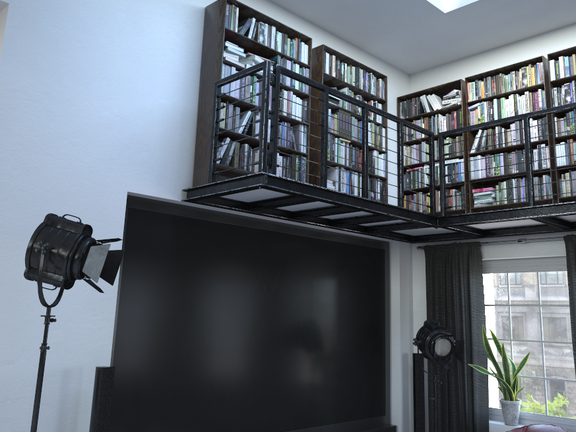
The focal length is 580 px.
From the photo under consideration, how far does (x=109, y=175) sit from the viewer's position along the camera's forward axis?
422 cm

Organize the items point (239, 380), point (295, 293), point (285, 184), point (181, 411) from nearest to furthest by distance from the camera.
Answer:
point (285, 184)
point (181, 411)
point (239, 380)
point (295, 293)

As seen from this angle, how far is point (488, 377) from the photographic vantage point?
6076 mm

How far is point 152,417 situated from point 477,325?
3308 mm

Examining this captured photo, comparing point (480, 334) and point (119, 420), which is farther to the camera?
point (480, 334)

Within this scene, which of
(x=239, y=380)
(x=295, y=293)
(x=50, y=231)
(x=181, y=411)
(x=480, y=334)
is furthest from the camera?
(x=480, y=334)

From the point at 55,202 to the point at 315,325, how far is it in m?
2.77

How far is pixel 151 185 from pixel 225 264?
100cm

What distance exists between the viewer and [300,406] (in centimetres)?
547

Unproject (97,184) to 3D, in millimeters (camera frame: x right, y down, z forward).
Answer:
(-1337, -225, 4155)

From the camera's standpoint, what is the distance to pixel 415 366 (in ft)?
20.6

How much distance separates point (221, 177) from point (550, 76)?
11.0 ft

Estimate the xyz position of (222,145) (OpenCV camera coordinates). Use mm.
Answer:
(-497, -533, 4401)

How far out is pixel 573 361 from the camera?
18.0ft

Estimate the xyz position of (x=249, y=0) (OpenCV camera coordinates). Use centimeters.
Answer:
(-36, -201, 534)

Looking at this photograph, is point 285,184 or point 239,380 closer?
point 285,184

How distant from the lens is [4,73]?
377 centimetres

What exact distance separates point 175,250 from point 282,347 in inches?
56.1

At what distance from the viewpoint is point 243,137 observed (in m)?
4.80

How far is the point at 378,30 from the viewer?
6.03 meters

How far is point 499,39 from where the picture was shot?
611 cm

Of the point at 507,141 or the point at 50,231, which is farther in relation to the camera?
the point at 507,141

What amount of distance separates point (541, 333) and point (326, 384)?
2.15 meters
